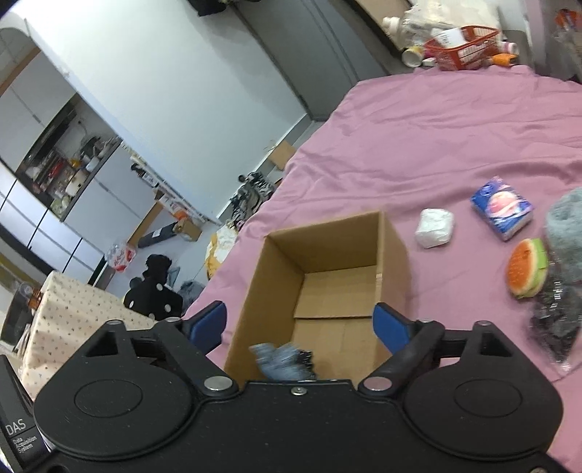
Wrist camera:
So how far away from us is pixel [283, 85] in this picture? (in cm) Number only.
148.0

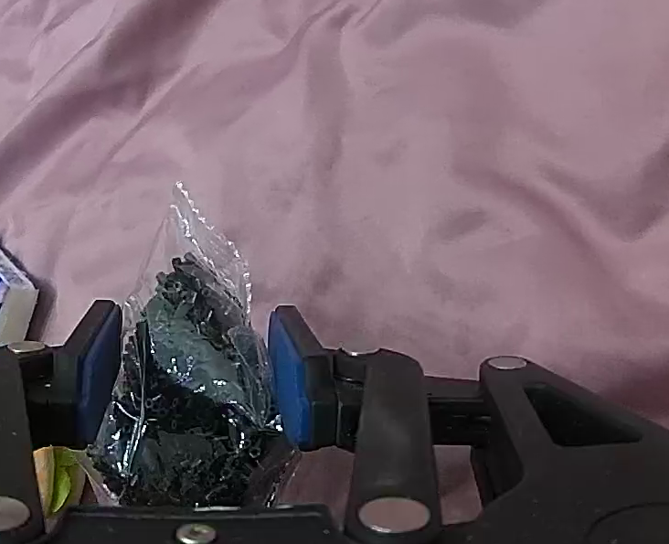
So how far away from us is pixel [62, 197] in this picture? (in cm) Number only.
27.6

